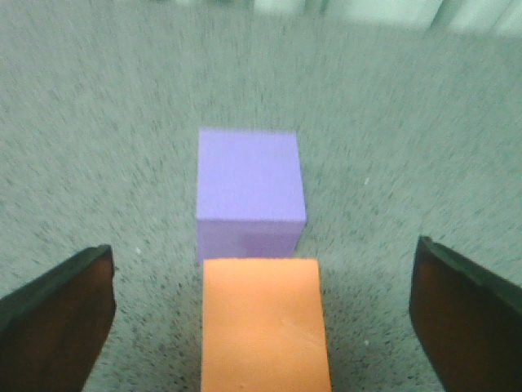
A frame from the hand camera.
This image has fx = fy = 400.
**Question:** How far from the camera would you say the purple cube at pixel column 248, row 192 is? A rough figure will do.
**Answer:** Approximately 22 centimetres.

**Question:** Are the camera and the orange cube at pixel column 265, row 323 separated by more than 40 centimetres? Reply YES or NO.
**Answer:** NO.

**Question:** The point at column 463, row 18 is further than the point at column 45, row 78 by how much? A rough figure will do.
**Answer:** Approximately 11 centimetres.

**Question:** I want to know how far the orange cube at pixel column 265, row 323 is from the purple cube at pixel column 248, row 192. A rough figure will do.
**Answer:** Approximately 7 centimetres.

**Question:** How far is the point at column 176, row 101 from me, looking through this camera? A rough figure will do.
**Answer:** Approximately 33 centimetres.

